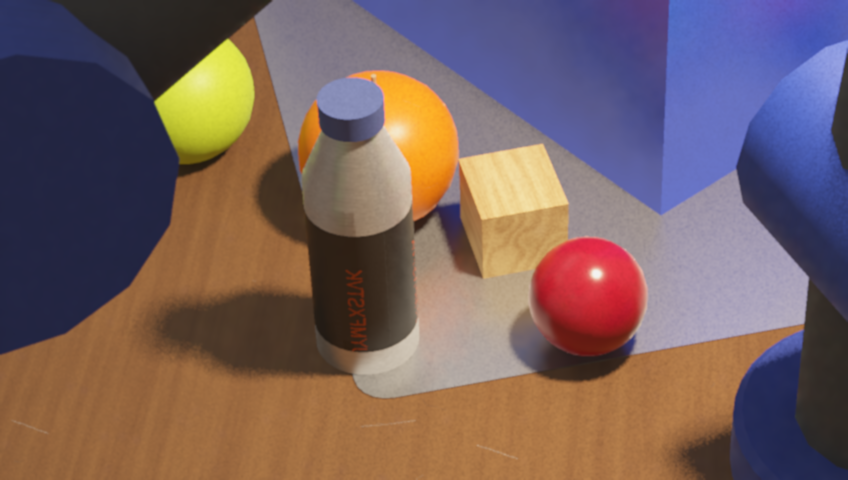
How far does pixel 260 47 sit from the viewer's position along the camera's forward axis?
1336 millimetres

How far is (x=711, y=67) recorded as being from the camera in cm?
117.8

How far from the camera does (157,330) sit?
116.8 centimetres

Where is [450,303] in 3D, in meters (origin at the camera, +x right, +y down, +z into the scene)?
(0.013, 0.031, 1.173)

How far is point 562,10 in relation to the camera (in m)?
1.20

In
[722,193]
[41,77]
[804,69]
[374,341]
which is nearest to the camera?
[41,77]

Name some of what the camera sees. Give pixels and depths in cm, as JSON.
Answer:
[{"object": "block", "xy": [512, 209], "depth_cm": 116.4}]

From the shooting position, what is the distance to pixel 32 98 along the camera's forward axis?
2.016ft

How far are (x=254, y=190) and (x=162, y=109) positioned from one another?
0.220 feet

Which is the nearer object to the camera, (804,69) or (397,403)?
(804,69)

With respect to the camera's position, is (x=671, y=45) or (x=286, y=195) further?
(x=286, y=195)

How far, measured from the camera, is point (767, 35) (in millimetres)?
1197

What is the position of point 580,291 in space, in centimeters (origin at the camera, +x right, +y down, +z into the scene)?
(7.3, 2.4, 110.4)

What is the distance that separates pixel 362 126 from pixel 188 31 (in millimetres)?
398

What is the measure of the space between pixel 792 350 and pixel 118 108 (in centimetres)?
53.4

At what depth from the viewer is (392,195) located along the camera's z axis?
107.4cm

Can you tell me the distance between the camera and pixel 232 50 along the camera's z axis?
1.24 meters

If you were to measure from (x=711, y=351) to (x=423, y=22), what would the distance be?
0.919ft
